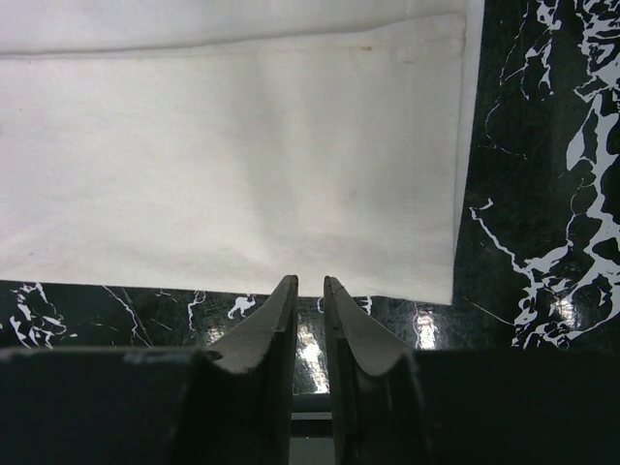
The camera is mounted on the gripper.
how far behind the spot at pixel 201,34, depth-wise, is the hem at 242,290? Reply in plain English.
I'd say 2.4 in.

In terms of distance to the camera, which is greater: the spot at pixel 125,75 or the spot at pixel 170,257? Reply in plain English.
It's the spot at pixel 170,257.

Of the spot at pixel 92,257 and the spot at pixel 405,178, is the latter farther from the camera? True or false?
false

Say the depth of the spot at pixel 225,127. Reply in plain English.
Around 6.9 in.

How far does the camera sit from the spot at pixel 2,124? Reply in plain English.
I'd say 7.6 in.

